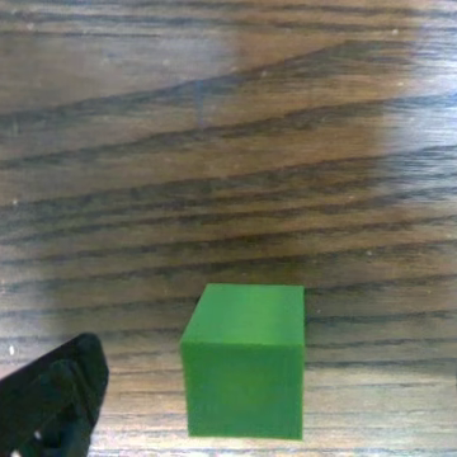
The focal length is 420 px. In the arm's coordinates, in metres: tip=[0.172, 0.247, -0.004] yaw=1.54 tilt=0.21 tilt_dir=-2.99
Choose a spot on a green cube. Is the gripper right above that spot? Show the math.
Green cube: at (245, 359)
Where the gripper would land: (281, 360)
Error right in the image ≈ -0.006 m
Error up in the image ≈ 0.009 m
Image right, in the arm's axes = (cos(yaw), sin(yaw)) = (cos(1.54), sin(1.54)) = (0.031, 1.000)
Image up, in the arm's axes = (-sin(yaw), cos(yaw)) = (-1.000, 0.031)
Move = error right · image right + error up · image up = -0.006 · (0.031, 1.000) + 0.009 · (-1.000, 0.031) = (-0.009, -0.006) m
Target = tip + move = (0.172, 0.247) + (-0.009, -0.006) = (0.163, 0.241) m
Distance to move = √((-0.009)² + (-0.006)²) = 0.011 m
Lined up (within 0.02 m)? 0.011 < 0.02, so yes
